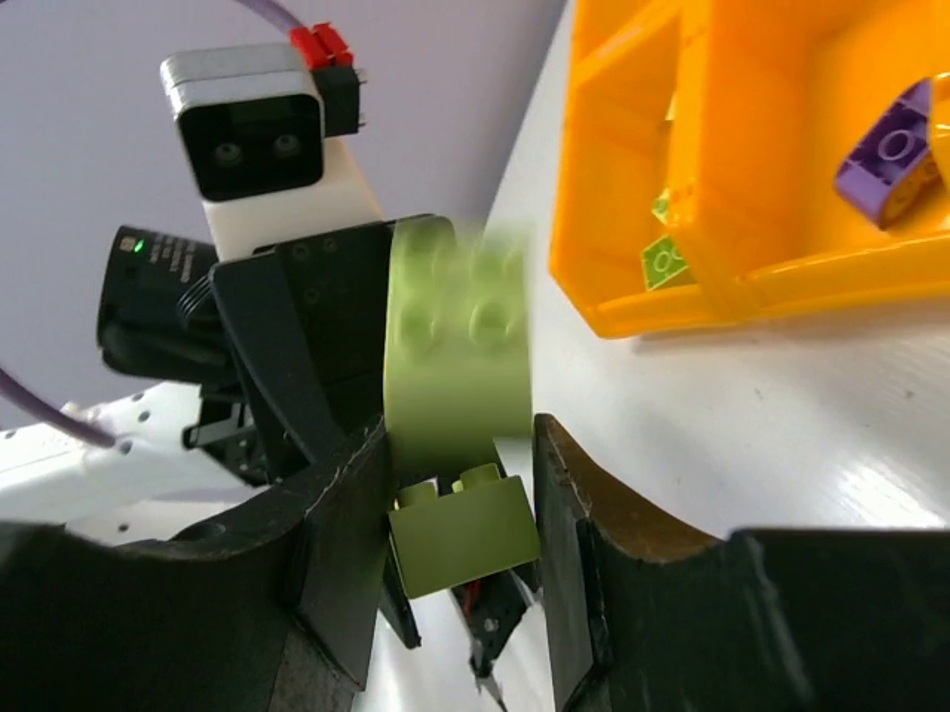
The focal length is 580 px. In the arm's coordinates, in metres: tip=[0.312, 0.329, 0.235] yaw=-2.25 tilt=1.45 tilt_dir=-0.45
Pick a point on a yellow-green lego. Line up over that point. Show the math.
Yellow-green lego: pixel (460, 537)
Going straight down, the gripper lands at: (930, 501)
Offset right in the picture ≈ 0.010 m (measured in the arm's xy plane; from this camera angle, the point appears left of the landing spot)
Offset up in the picture ≈ -0.029 m
Picture right, in the arm's axes = (cos(yaw), sin(yaw)) = (cos(-2.25), sin(-2.25)) = (-0.628, -0.778)
Picture up, in the arm's axes = (-sin(yaw), cos(yaw)) = (0.778, -0.628)
Move = offset right * picture right + offset up * picture up = 0.010 * (-0.628, -0.778) + (-0.029) * (0.778, -0.628) = (-0.029, 0.010) m
New position = tip + move = (0.312, 0.329) + (-0.029, 0.010) = (0.283, 0.339) m
Length of the move = sqrt((-0.029)^2 + 0.010^2) = 0.031 m
Lined up already (within 0.02 m)? 0.031 >= 0.02, so no
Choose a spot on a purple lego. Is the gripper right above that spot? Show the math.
Purple lego: pixel (885, 171)
Going straight down, the gripper lands at: (930, 501)
Offset right in the picture ≈ 0.035 m (measured in the arm's xy plane; from this camera angle, the point appears left of the landing spot)
Offset up in the picture ≈ 0.138 m
Picture right, in the arm's axes = (cos(yaw), sin(yaw)) = (cos(-2.25), sin(-2.25)) = (-0.628, -0.778)
Picture up, in the arm's axes = (-sin(yaw), cos(yaw)) = (0.778, -0.628)
Move = offset right * picture right + offset up * picture up = 0.035 * (-0.628, -0.778) + 0.138 * (0.778, -0.628) = (0.085, -0.114) m
New position = tip + move = (0.312, 0.329) + (0.085, -0.114) = (0.397, 0.215) m
Length of the move = sqrt(0.085^2 + (-0.114)^2) = 0.142 m
Lined up (within 0.02 m)? 0.142 >= 0.02, so no
